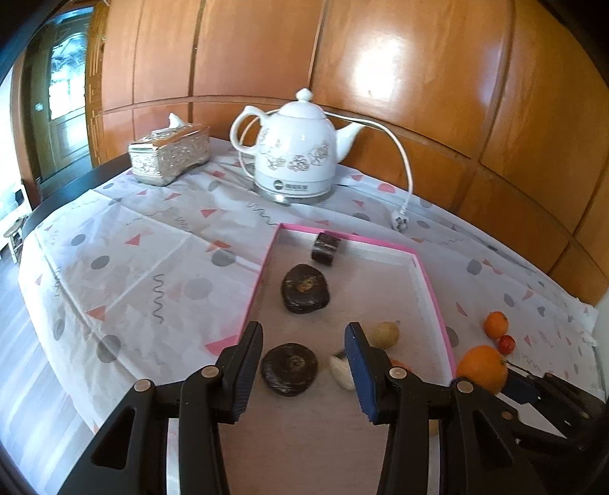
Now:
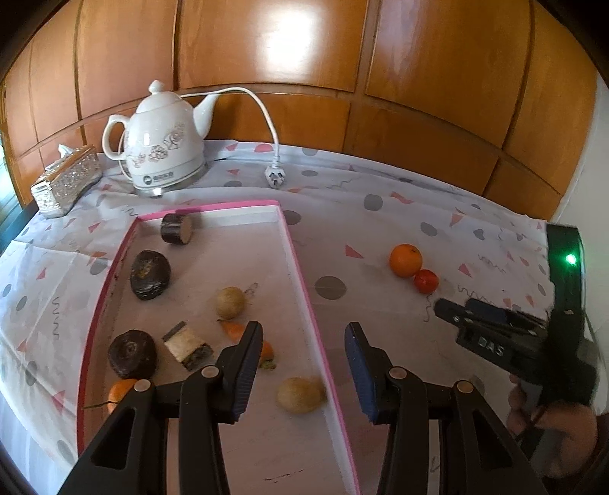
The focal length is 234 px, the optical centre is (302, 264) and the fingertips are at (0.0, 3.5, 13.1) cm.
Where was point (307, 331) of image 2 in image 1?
[440, 370]
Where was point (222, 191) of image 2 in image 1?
[353, 221]
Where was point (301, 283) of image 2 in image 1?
[443, 330]
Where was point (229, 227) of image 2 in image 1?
[367, 260]
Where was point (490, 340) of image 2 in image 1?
[551, 403]
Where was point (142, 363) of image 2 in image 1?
[308, 379]
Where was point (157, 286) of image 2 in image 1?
[318, 304]
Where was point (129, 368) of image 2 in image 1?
[295, 383]
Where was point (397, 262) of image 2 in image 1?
[491, 326]
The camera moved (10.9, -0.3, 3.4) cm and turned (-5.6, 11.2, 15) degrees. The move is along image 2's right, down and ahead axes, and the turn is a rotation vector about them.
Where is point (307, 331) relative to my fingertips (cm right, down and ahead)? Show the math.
In image 1: (440, 370)
Lens distortion: too large to triangulate
Depth by eye ≈ 17.6 cm
Right of the camera = (x − centre x) × depth / focal length = (307 − 302) × 17.6 / 234 = 0.4 cm
Down from the camera = (y − centre y) × depth / focal length = (331 − 264) × 17.6 / 234 = 5.0 cm
From the fingertips = (right, down, depth) − fingertips = (0.4, 5.0, 17.6) − (0.0, 3.5, 13.1) = (0.4, 1.5, 4.5) cm
Between the fingers? no
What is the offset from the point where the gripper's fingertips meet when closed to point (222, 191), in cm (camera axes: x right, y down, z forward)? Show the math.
In image 1: (353, 221)
Lens distortion: too large to triangulate
Depth by eye ≈ 31.1 cm
Right of the camera ≈ -11.6 cm
Down from the camera ≈ -10.5 cm
From the fingertips = (right, down, depth) − fingertips = (-11.6, -10.5, 31.1) − (0.0, 3.5, 13.1) = (-11.6, -14.0, 18.0) cm
Between the fingers? no
